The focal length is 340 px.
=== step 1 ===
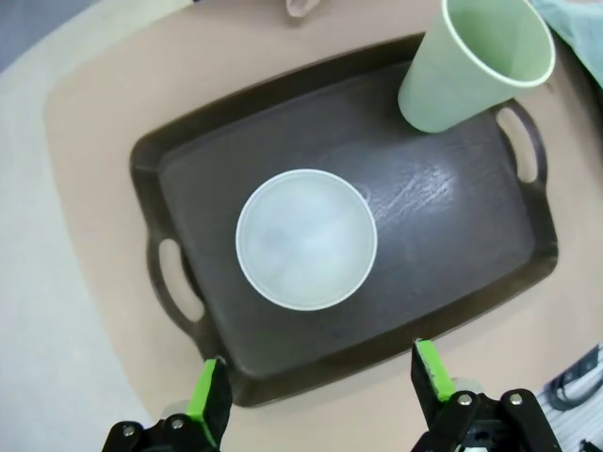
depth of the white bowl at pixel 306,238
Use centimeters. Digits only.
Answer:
30.9
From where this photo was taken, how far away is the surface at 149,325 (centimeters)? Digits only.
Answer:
31.9
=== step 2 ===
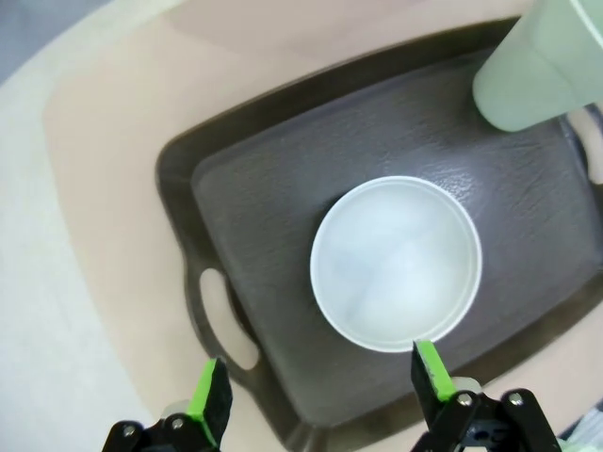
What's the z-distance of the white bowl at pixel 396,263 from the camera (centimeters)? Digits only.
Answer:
25.3
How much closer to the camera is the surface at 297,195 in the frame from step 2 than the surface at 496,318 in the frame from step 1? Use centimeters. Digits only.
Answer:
9.5
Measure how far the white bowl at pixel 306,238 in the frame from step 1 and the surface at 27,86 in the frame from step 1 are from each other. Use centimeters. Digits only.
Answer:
38.2
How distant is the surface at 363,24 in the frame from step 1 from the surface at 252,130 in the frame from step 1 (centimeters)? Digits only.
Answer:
17.6
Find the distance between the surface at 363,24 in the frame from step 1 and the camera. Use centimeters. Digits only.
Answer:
32.5
